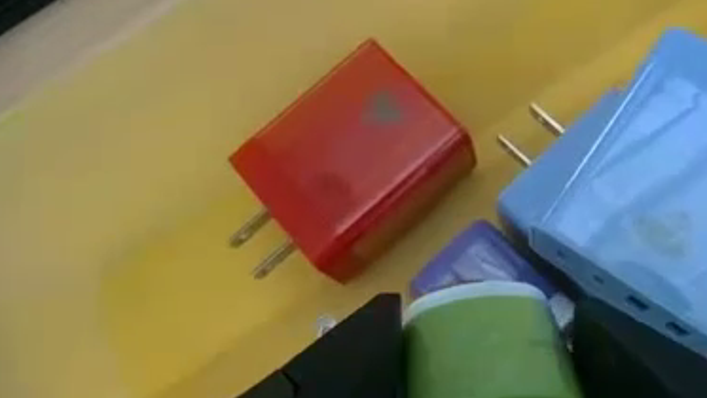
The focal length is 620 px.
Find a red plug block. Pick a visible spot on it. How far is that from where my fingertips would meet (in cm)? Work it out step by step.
Where the fingertips would meet: at (485, 322), depth ~ 11.0 cm
Red plug block: at (361, 152), depth ~ 16.7 cm
Ahead = object depth - fingertip depth = 16.7 - 11.0 = 5.7 cm
Right of the fingertips ~ -2.8 cm
Down from the fingertips ~ -3.6 cm
Straight-line distance = sqrt(ahead**2 + right**2 + down**2) = sqrt(5.7**2 + (-2.8)**2 + (-3.6)**2) = 7.3 cm
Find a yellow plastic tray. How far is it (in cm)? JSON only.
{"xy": [67, 315], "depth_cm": 19.4}
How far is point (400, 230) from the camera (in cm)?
18.2
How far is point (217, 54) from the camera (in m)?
0.173
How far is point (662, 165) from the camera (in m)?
0.126
